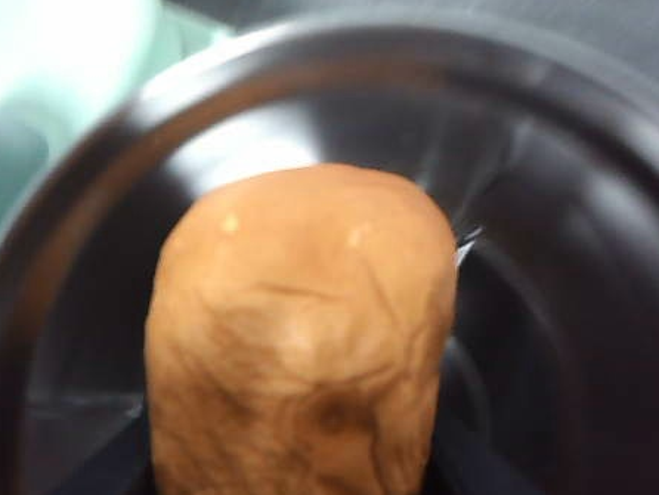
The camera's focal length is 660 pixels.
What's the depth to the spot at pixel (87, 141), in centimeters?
11.4 cm.
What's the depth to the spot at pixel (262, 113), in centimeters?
13.0 cm.
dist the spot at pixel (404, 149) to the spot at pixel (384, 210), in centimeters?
6.2 cm.
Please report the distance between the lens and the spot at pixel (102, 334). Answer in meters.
0.132 m.
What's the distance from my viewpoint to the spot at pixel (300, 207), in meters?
0.080 m.
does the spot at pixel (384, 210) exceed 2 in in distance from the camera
Yes.
